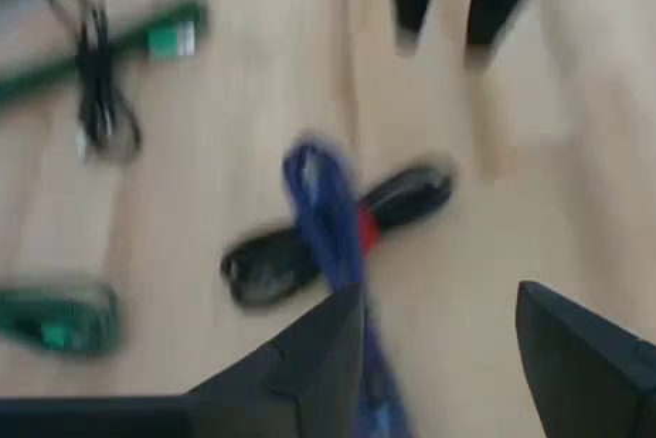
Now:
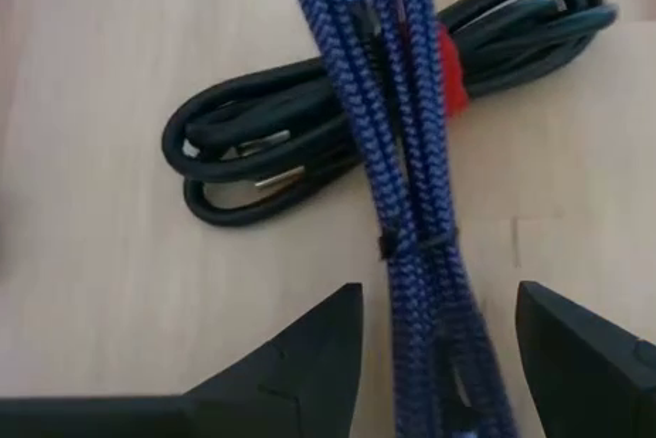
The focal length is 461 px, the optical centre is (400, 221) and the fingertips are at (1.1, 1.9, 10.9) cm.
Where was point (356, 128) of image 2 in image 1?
[318, 259]
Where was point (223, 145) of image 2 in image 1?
[251, 268]
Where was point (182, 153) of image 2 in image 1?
[229, 274]
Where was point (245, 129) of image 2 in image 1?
[262, 260]
